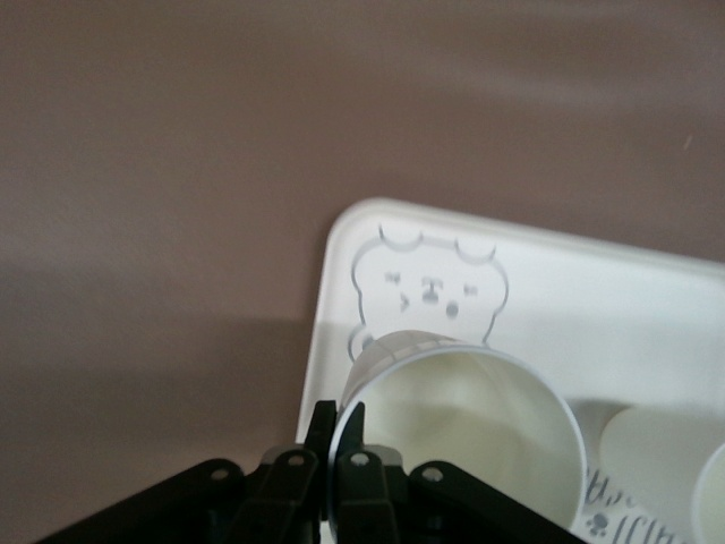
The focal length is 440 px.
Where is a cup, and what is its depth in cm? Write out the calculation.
Location: (665, 452)
Endpoints: (662, 409), (662, 518)
Size in pixels = 518 - 409 = 109 px
Physical size ≈ 6.1 cm
Depth = focal length · physical size / size in pixels = 440 · 6.1 / 109 = 24.6 cm
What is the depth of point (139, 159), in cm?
25.5
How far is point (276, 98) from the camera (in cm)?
26.8
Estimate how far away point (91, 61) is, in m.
0.252
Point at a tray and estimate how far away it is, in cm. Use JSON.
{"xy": [620, 323], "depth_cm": 29.6}
